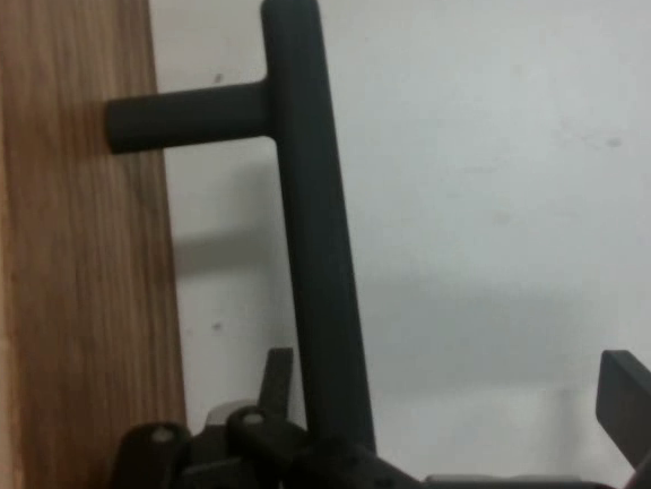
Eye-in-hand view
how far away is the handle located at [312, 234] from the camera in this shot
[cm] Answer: 14.6 centimetres
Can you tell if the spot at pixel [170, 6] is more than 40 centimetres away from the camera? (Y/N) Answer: N
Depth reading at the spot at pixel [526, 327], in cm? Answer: 22.9 centimetres
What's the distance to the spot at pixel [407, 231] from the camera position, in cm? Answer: 23.9 centimetres
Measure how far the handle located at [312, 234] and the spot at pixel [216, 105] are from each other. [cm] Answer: 3.9 centimetres
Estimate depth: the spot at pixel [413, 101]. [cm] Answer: 24.6 centimetres
